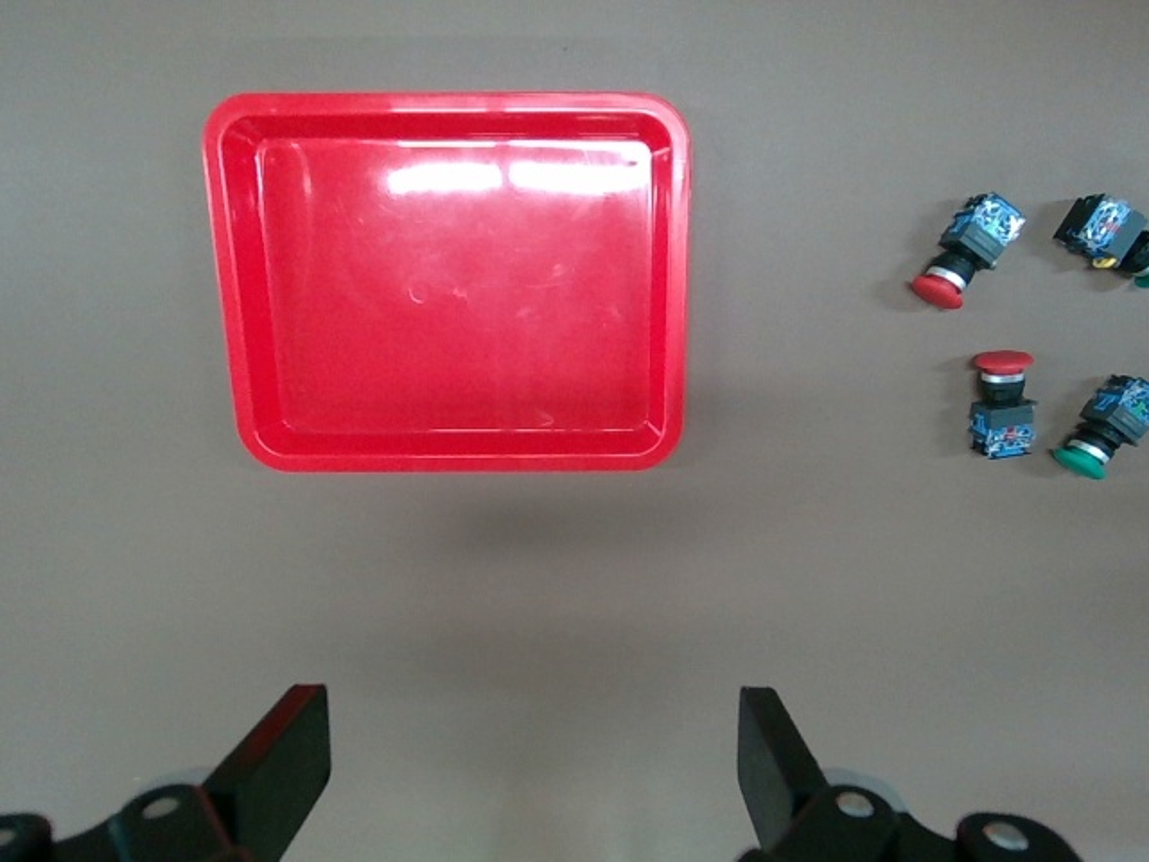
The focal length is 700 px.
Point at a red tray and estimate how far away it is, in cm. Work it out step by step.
Pixel: (453, 268)
Edges: (219, 281), (686, 281)
Size in pixels = 686 - 219 = 467 px
Real size ≈ 33.2 cm
Distance from the camera = focal length × real size / size in pixels = 700 × 33.2 / 467 = 49.8 cm
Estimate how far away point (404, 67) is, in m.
0.483
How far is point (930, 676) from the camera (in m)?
0.606
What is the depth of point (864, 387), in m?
0.543
